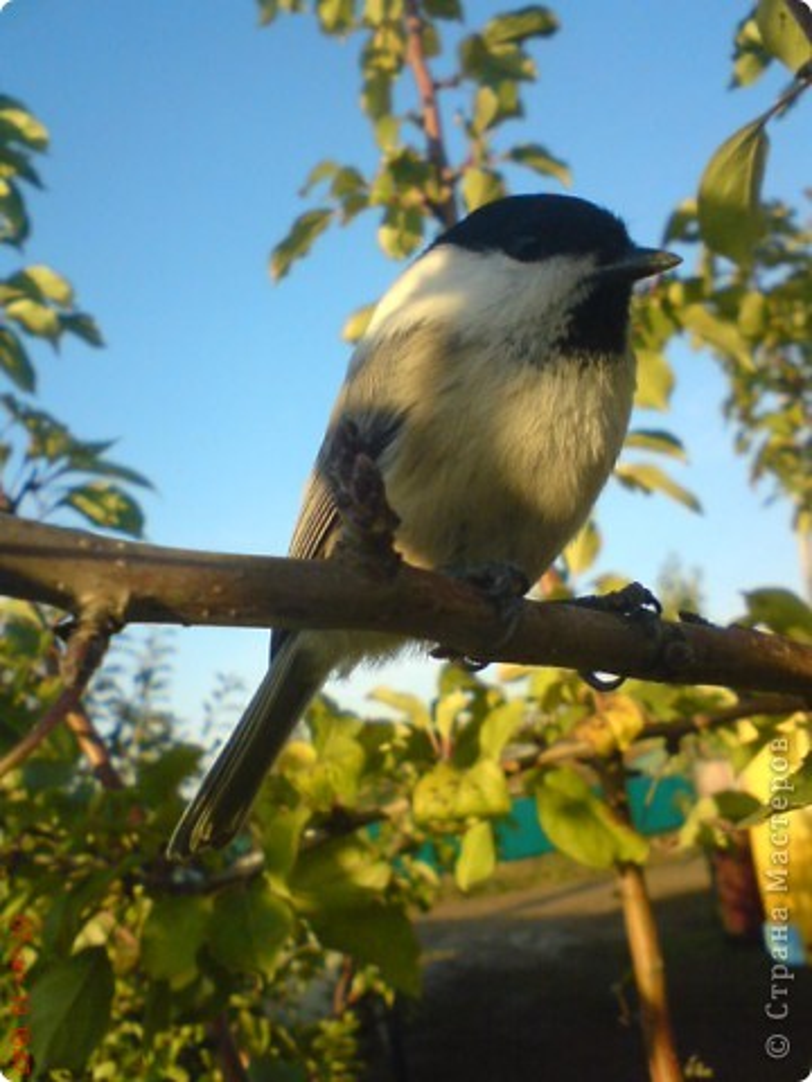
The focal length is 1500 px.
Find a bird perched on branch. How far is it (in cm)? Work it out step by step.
Position in the image: (459, 436)
Endpoints: (188, 855), (603, 210)
Span in the image = sqrt((603 - 188)**2 + (855 - 210)**2) = 767 px
Real span ~ 11.2 cm
Distance = focal length * real span / span in the image = 1500 * 11.2 / 767 = 21.9 cm
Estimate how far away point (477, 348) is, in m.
0.214
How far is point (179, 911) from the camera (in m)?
0.211
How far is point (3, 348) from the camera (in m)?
0.277
